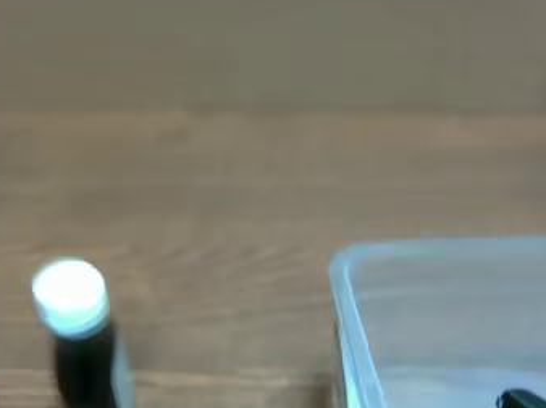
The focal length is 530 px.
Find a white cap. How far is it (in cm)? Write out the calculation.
Pixel: (68, 284)
Endpoints: (61, 260), (80, 336)
Apparent size = sqrt((80 - 61)^2 + (336 - 260)^2) = 78 px
Real size ≈ 3.8 cm
Depth = focal length * real size / apparent size = 530 * 3.8 / 78 = 25.8 cm
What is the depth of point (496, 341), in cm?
34.4
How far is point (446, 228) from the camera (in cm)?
45.6
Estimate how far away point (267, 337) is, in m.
0.36
